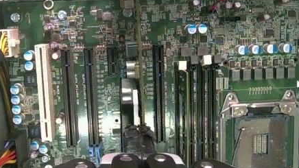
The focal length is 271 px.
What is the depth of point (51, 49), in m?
0.239
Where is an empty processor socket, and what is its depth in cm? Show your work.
Position in the image: (259, 141)
Endpoints: (238, 143), (286, 144)
Apparent size = sqrt((286 - 238)^2 + (144 - 143)^2) = 48 px
Real size: about 4.7 cm
Distance = focal length * real size / apparent size = 271 * 4.7 / 48 = 26.5 cm
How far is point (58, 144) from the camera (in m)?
0.250
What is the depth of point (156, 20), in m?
0.243
